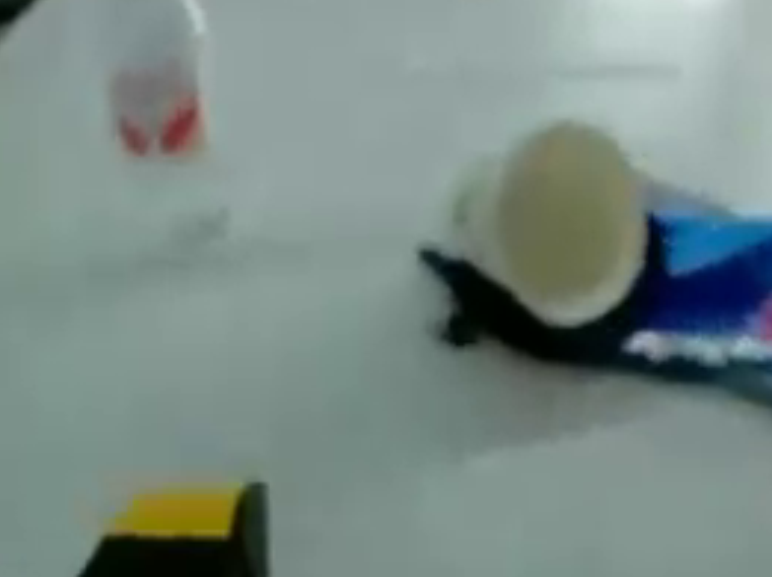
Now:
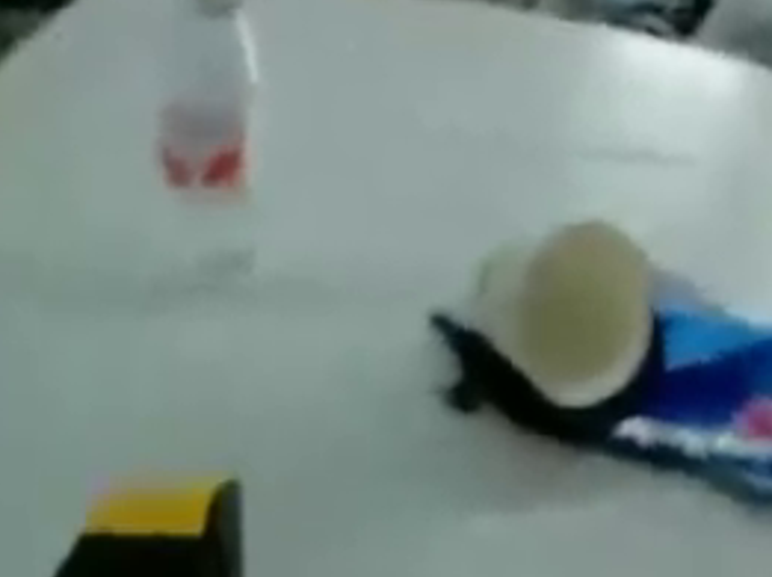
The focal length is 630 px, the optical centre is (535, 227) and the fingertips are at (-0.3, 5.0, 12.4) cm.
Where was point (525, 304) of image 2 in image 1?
[505, 223]
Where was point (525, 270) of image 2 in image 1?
[500, 187]
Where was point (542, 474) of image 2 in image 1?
[546, 402]
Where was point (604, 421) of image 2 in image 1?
[611, 338]
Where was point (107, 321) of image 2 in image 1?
[88, 310]
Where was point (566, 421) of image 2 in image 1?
[566, 342]
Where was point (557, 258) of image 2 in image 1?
[533, 170]
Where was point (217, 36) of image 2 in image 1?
out of view
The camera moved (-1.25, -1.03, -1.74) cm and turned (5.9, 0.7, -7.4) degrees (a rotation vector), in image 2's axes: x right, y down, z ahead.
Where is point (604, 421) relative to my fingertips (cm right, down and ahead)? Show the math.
Same point in image 1: (611, 338)
Lens distortion: too large to triangulate
Depth ≈ 30.4 cm
Right of the camera ≈ 3.5 cm
Down from the camera ≈ 9.7 cm
Offset = (right, down, depth) − fingertips = (3.5, 9.7, 30.4) − (-0.3, 5.0, 12.4) = (3.8, 4.7, 18.0) cm
Between the fingers? no
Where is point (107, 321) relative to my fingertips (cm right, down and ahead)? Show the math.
Same point in image 1: (88, 310)
Lens distortion: too large to triangulate
Depth ≈ 27.0 cm
Right of the camera ≈ -22.3 cm
Down from the camera ≈ 4.9 cm
Offset = (right, down, depth) − fingertips = (-22.3, 4.9, 27.0) − (-0.3, 5.0, 12.4) = (-22.0, -0.1, 14.6) cm
Between the fingers? no
